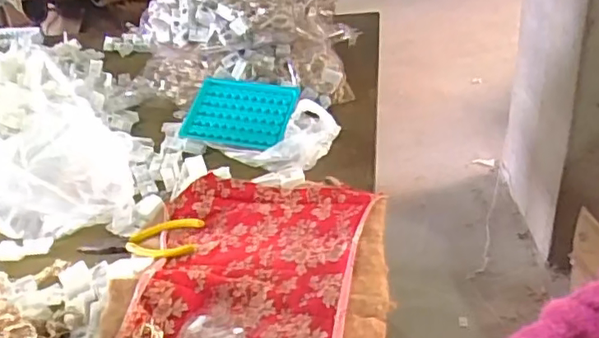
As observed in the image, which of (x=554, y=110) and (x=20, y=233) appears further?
(x=554, y=110)

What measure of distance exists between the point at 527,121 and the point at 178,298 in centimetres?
121.1

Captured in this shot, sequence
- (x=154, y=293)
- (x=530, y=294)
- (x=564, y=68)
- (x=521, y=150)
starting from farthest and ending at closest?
(x=521, y=150) > (x=530, y=294) > (x=564, y=68) > (x=154, y=293)

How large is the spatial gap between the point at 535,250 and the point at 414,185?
0.43 metres

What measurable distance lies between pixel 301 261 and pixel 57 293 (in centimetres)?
21.7

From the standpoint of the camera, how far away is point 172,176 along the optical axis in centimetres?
64.5

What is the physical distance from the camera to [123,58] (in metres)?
1.05

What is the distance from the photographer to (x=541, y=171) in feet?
4.51

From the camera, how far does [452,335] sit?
4.183 feet

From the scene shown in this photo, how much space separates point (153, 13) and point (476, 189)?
1210mm

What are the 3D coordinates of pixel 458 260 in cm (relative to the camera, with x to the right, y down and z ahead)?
(40.7, 23.3, 146.8)

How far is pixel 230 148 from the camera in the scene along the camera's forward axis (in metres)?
0.67

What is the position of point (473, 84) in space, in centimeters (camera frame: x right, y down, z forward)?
(70.0, -33.9, 231.0)

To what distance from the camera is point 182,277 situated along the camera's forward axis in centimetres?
48.3

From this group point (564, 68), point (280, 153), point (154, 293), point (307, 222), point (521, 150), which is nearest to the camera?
point (154, 293)

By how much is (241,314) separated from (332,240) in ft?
0.37

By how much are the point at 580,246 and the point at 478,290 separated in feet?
0.95

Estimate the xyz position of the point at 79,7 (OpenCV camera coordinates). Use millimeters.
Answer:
(-509, -372, 1328)

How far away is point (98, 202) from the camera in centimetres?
57.9

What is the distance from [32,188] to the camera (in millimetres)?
531

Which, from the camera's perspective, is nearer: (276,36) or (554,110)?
(276,36)

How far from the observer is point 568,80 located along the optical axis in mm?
1219

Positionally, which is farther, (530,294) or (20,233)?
(530,294)
